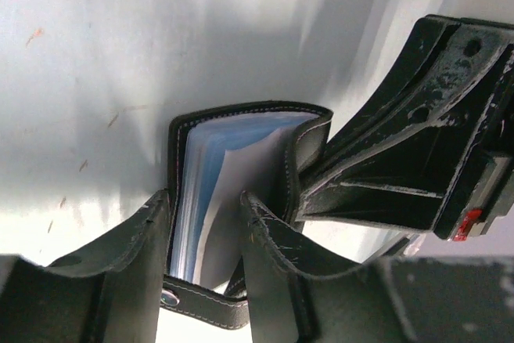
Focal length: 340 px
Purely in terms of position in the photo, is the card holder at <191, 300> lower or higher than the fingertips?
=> Lower.
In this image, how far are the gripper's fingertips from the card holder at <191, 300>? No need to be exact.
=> About 0.04 meters.
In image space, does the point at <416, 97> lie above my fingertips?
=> Yes.
